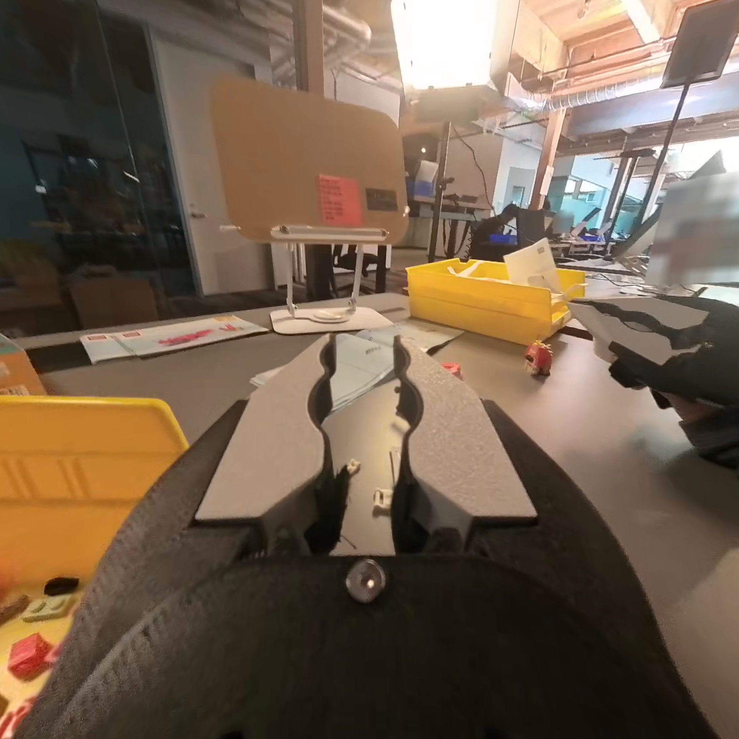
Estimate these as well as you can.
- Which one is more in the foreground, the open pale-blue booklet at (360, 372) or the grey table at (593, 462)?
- The grey table is in front.
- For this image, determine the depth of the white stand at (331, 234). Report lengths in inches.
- The camera is 21.0 inches from the white stand at (331, 234).
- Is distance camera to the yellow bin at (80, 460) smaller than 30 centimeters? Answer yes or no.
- Yes.
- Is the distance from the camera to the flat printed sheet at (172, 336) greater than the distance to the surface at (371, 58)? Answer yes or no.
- No.
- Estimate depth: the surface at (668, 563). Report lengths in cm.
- Close to 18.5 centimeters.
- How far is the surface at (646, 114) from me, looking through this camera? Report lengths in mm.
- 4401 millimeters from the camera.
